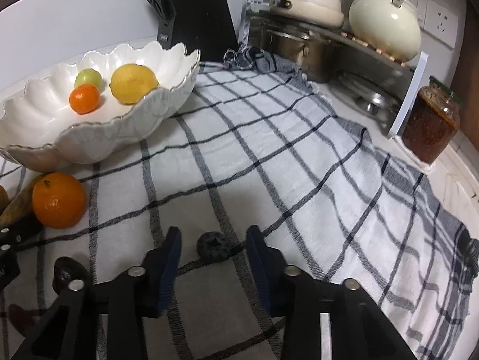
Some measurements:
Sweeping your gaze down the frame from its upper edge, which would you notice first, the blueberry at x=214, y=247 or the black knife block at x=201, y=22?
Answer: The black knife block.
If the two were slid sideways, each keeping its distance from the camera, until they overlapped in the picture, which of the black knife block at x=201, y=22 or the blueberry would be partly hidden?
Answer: The black knife block.
